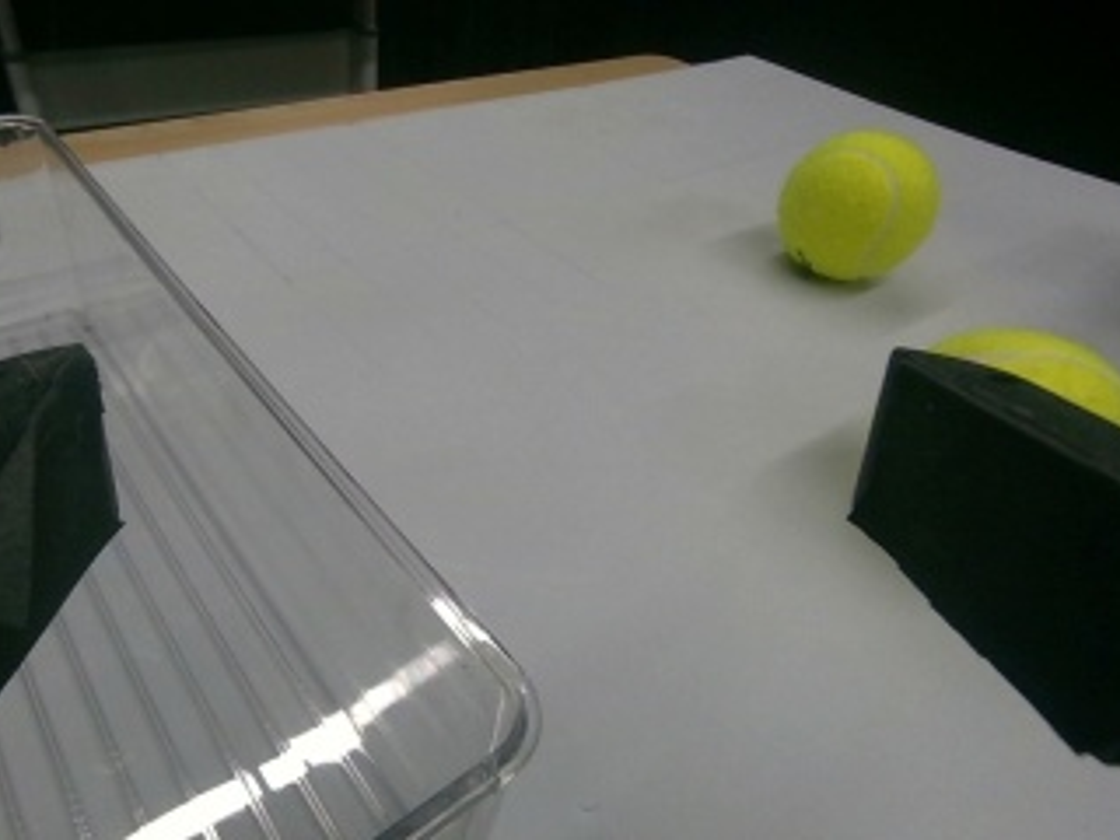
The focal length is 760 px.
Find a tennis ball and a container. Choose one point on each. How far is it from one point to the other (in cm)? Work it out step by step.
Tennis ball: at (862, 190), depth ≈ 32.2 cm
Container: at (264, 691), depth ≈ 18.0 cm
Offset in the image plane ≈ 27.3 cm
Depth offset = 32.2 - 18.0 = 14.2 cm
Distance = sqrt(offset in the image plane^2 + depth offset^2) = sqrt(27.3^2 + 14.2^2) = 30.8 cm
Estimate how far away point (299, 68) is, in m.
1.565
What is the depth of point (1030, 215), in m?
0.442
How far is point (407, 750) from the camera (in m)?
0.171
